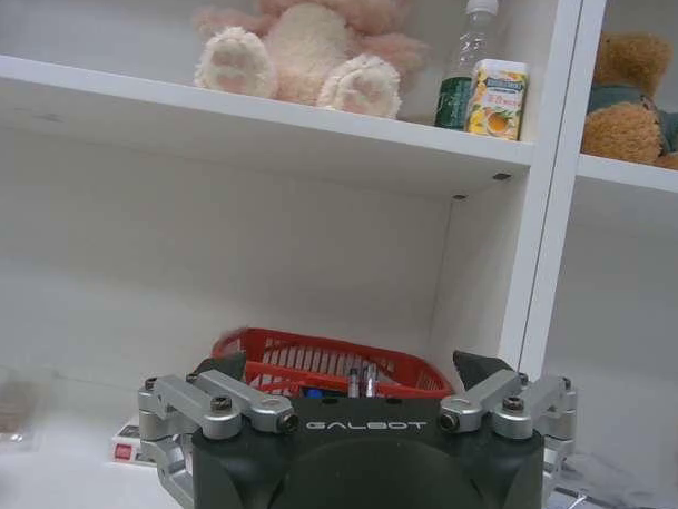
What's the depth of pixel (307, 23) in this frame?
about 46.0 cm
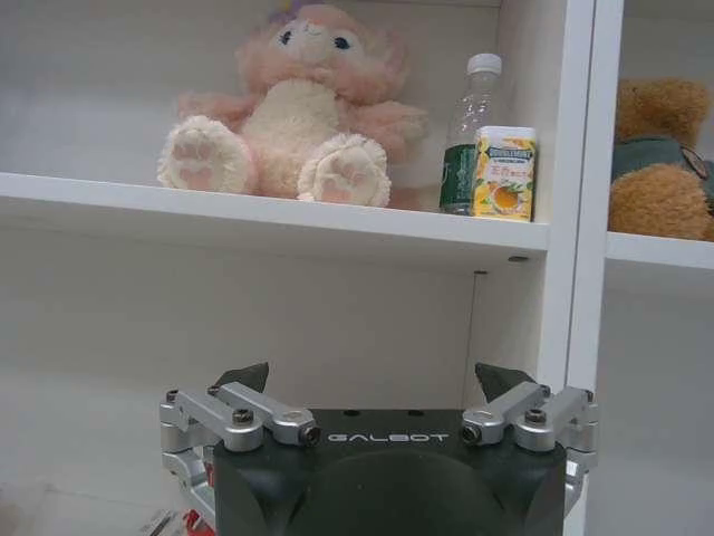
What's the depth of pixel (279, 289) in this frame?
about 54.0 cm
